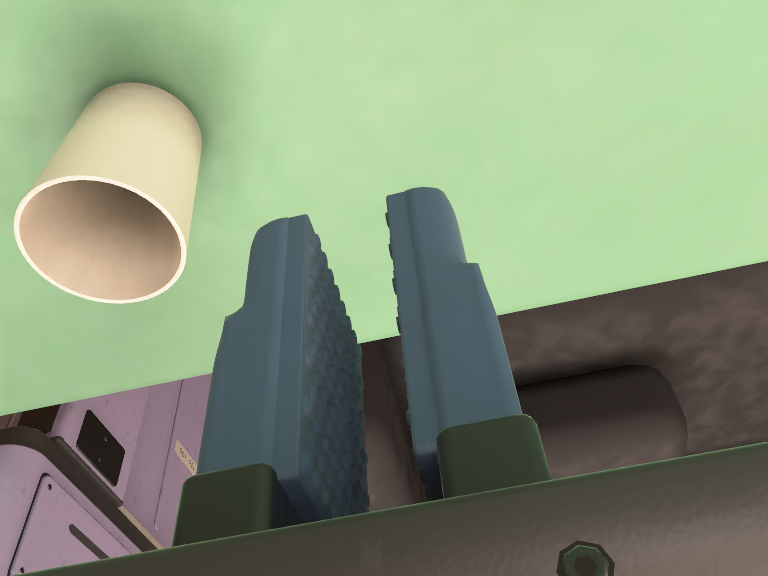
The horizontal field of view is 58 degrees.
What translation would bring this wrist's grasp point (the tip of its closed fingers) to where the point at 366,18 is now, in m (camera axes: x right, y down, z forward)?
(-0.006, -0.124, 0.189)

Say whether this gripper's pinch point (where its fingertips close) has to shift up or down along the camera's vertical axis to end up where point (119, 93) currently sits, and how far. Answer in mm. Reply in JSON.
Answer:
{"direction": "up", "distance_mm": 90}

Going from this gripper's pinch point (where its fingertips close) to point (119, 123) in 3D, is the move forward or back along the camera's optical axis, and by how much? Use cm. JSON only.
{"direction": "forward", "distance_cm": 16.8}

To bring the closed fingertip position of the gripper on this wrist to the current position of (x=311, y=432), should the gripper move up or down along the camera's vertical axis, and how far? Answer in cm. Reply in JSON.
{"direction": "down", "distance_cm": 2.0}

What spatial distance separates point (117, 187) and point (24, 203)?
0.289 ft

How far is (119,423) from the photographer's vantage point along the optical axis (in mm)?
710

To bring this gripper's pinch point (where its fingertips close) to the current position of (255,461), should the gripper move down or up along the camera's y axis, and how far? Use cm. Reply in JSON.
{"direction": "down", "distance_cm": 2.2}

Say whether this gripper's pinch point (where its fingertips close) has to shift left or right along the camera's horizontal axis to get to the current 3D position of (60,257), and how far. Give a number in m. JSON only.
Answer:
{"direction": "left", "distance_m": 0.142}

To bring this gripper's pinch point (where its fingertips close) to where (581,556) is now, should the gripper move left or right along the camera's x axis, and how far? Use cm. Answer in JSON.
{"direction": "right", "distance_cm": 1.9}

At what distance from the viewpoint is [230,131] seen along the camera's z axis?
35.5 centimetres

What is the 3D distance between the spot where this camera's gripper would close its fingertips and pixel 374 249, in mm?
284

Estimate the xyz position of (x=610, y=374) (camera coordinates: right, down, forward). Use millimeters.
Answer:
(392, 150, 1192)

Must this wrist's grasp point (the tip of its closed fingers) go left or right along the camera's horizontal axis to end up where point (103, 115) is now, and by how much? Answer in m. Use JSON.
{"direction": "left", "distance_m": 0.122}

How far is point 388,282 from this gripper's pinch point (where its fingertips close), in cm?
30.2

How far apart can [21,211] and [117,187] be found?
8.6cm

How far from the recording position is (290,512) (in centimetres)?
8.4

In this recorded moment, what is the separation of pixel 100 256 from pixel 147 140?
0.06 metres

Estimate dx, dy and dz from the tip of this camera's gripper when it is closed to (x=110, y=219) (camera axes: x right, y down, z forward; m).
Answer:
(-0.133, -0.032, 0.209)

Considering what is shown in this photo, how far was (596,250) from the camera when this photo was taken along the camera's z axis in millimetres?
426

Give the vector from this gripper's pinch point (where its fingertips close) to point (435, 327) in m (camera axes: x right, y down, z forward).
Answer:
(0.009, 0.007, -0.040)
